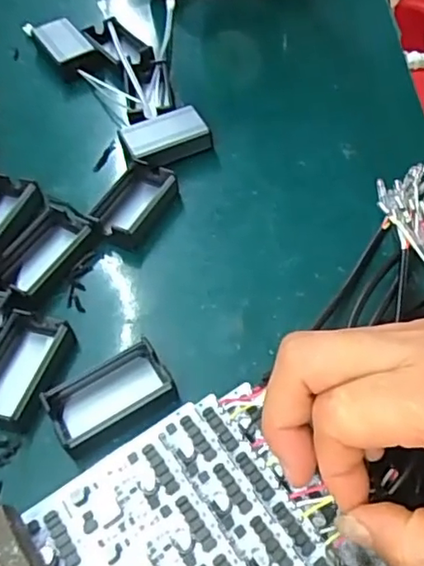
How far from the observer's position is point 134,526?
0.710ft

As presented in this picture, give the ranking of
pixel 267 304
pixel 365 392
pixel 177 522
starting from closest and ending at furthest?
1. pixel 365 392
2. pixel 177 522
3. pixel 267 304

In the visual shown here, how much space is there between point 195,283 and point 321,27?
0.889 ft

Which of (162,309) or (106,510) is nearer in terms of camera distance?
(106,510)

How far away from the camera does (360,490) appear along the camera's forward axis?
20.8cm

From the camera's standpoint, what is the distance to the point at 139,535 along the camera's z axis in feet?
0.704

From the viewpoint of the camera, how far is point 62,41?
16.51 inches

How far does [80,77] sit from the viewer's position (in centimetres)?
41.6

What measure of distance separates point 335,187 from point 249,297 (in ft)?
0.295

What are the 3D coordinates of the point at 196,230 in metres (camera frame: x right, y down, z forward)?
(-0.008, -0.030, 0.334)

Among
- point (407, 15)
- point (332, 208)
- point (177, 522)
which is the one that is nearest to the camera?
point (177, 522)

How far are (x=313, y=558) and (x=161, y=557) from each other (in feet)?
0.177

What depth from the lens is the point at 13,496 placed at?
0.848 feet

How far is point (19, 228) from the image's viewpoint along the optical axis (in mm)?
339

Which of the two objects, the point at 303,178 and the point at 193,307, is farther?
the point at 303,178

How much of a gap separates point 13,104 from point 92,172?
0.323 feet

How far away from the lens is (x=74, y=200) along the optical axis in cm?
35.1

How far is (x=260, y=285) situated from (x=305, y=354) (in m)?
0.110

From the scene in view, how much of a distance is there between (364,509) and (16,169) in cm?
28.5

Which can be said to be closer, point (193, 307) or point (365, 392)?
point (365, 392)

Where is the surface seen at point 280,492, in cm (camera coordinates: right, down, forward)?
(2.7, 8.0, 23.0)

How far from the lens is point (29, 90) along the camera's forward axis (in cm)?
42.2

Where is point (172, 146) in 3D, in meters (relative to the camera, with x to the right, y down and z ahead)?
(-0.023, -0.081, 0.351)
